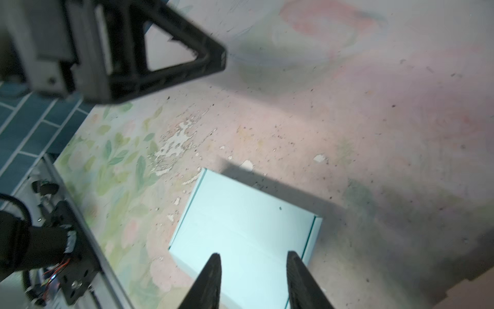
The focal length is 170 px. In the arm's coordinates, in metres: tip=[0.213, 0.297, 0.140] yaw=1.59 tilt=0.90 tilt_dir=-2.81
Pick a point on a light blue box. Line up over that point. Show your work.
Light blue box: pixel (235, 221)
Going straight down, the gripper lands at: (282, 249)
Offset right in the picture ≈ -0.051 m
Offset up in the picture ≈ 0.026 m
Picture right, in the arm's axes = (cos(yaw), sin(yaw)) = (cos(1.59), sin(1.59)) = (-0.019, 1.000)
Picture up, in the arm's axes = (-sin(yaw), cos(yaw)) = (-1.000, -0.019)
Move = offset right · picture right + offset up · picture up = -0.051 · (-0.019, 1.000) + 0.026 · (-1.000, -0.019) = (-0.025, -0.051) m
New position = tip + move = (0.213, 0.297) + (-0.025, -0.051) = (0.188, 0.246) m
Length of the move = √((-0.025)² + (-0.051)²) = 0.057 m
Lined up to begin with (within 0.02 m)? 0.057 ≥ 0.02, so no
